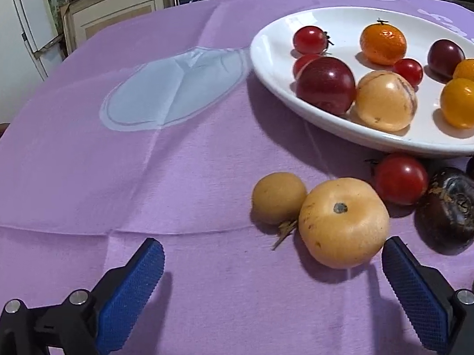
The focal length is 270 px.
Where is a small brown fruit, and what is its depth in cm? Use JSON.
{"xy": [279, 197], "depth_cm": 13.6}
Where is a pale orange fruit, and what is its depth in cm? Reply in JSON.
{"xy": [341, 223], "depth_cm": 11.3}
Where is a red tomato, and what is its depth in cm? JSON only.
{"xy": [401, 177], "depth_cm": 13.5}
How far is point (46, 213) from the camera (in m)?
0.162
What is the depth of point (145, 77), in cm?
28.9
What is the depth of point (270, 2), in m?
0.450
